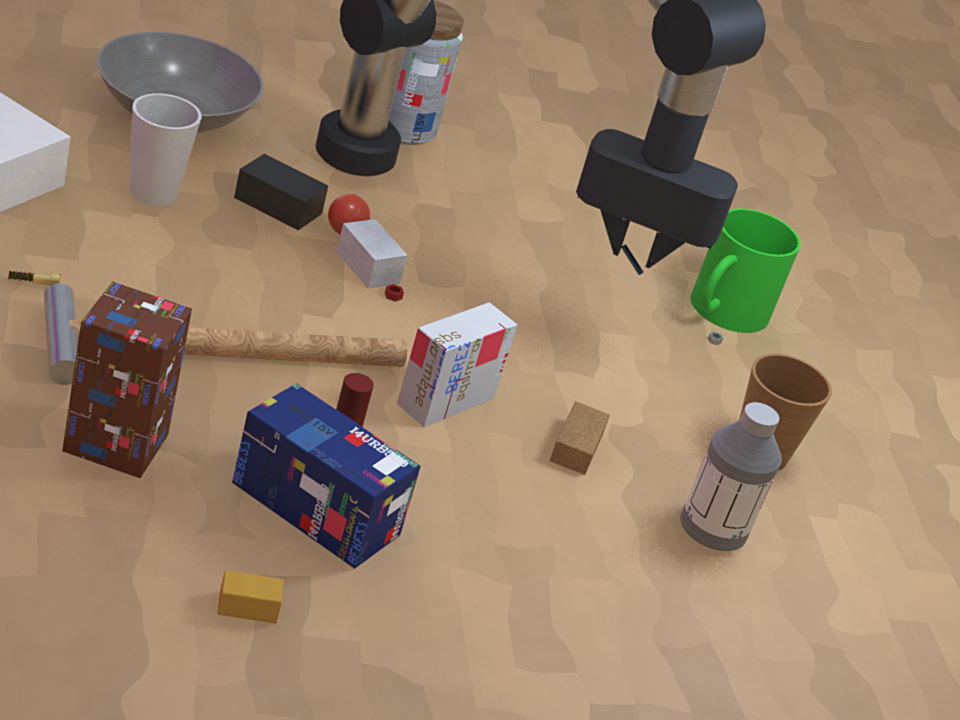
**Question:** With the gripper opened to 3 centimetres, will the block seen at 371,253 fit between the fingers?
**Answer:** no

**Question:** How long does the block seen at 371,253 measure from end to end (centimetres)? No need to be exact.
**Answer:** 8

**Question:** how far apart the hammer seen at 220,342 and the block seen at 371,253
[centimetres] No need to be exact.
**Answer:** 21

